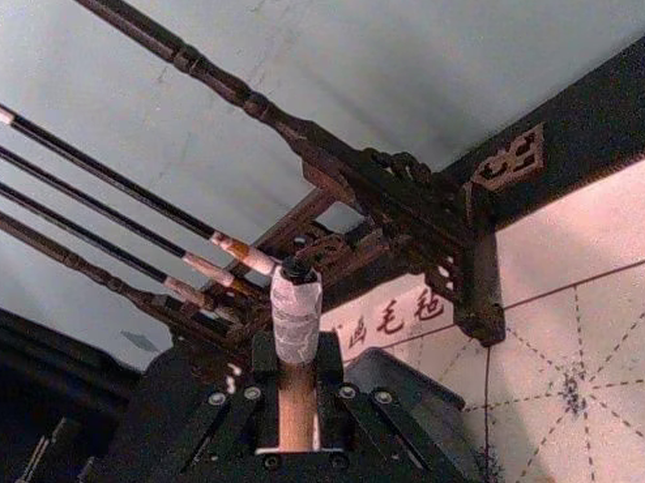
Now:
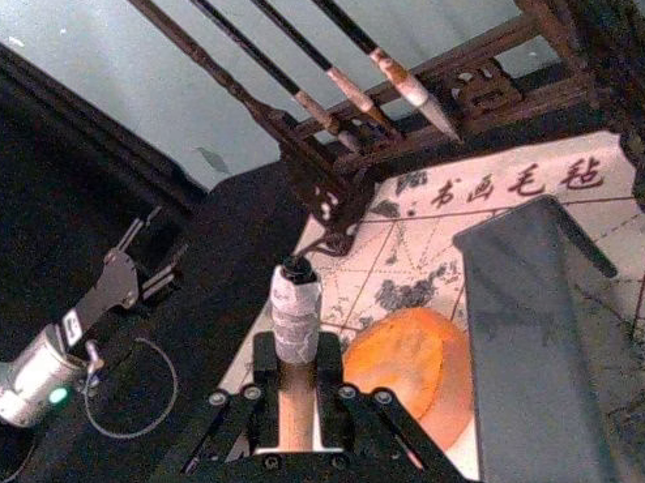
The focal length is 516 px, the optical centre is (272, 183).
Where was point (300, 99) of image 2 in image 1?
[170, 285]
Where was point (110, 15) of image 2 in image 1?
hidden
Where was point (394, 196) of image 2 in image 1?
hidden
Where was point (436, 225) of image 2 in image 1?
hidden
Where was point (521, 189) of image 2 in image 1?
[387, 328]
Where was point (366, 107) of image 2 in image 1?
[228, 282]
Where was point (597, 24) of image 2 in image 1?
[373, 185]
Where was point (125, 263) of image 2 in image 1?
out of view
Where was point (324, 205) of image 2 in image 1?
[228, 378]
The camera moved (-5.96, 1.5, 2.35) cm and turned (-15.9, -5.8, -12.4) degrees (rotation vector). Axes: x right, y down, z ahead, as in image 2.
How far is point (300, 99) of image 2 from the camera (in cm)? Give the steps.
In image 1: (170, 285)
Lens distortion: small
Without the rotation = (170, 285) rotated by (15.9, 5.8, 12.4) degrees = (220, 123)
Shift in x = 220 - 300 = -80 px
Pixels from centre = 220 - 272 = -52 px
Depth = (focal length · move right - pixels from centre · move ahead) / shift = (516 · (-5.96) - (-52) · 2.35) / (-80) = (-3075.36 - (-122.2)) / (-80) = -2953.16 / (-80) = 36.9 cm
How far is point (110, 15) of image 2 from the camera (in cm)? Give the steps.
In image 1: hidden, so can't triangulate
Estimated depth ≈ 68.0 cm
